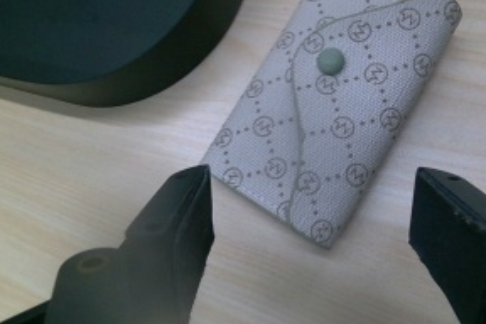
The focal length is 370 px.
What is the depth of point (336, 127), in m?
0.136
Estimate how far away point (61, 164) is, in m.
0.192
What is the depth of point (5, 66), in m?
0.216
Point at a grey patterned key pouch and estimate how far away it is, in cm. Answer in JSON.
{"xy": [336, 105], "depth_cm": 13.8}
